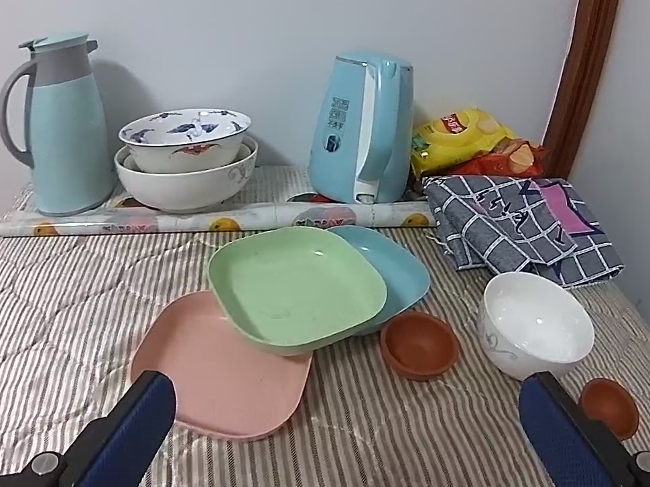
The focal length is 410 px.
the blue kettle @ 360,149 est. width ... 13.0 cm
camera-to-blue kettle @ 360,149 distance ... 51.2 cm
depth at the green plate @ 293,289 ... 37.9 cm
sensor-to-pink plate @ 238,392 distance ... 31.6 cm
